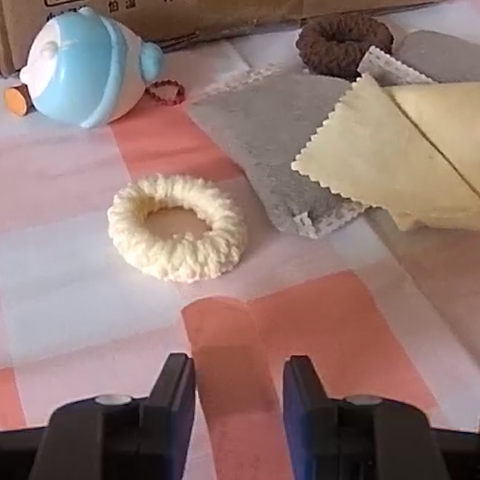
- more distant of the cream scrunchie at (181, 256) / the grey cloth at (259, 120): The grey cloth.
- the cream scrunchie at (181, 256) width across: 1.8 inches.
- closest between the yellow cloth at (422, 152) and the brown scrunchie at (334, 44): The yellow cloth.
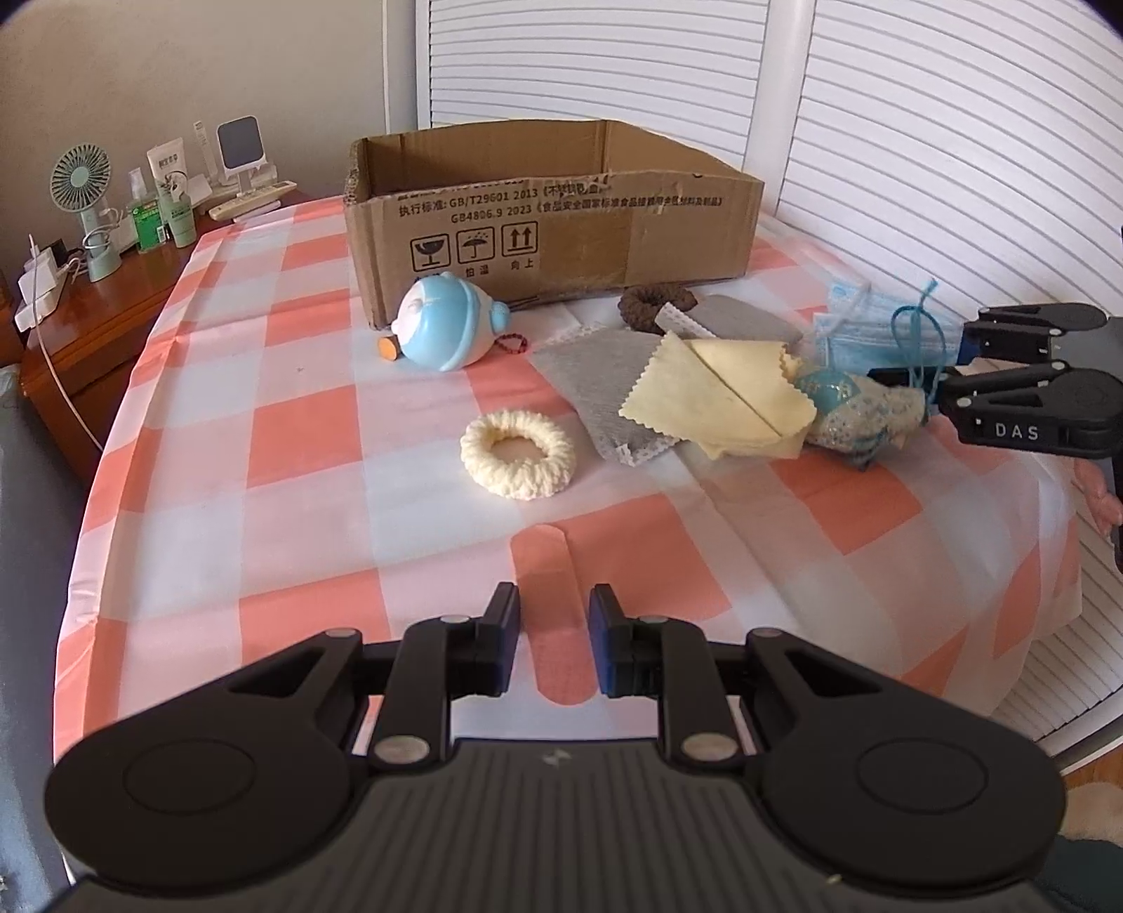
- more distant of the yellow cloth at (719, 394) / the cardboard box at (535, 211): The cardboard box.
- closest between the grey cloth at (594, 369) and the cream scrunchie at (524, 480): The cream scrunchie.
